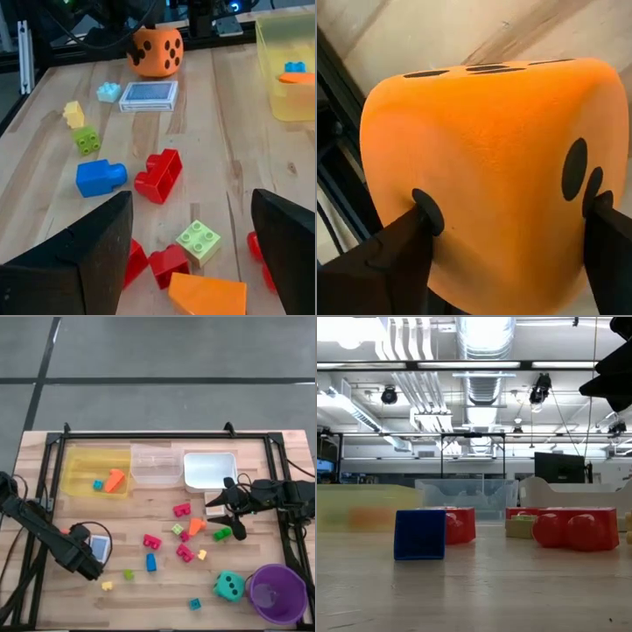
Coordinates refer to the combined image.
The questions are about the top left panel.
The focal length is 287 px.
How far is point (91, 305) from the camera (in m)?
0.06
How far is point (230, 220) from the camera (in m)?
0.31
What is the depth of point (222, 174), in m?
0.36
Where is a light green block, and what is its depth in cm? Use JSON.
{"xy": [198, 238], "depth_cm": 28.0}
